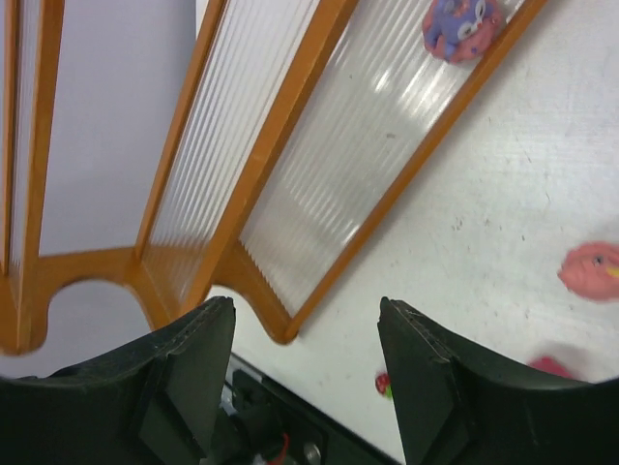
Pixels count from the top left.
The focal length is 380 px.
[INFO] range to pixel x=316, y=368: 49.3 centimeters
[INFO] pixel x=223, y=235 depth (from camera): 32.8 centimeters
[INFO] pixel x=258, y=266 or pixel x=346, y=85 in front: pixel x=346, y=85
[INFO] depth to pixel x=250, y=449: 47.4 centimeters
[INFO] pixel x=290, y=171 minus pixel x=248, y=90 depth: 19.8 centimeters
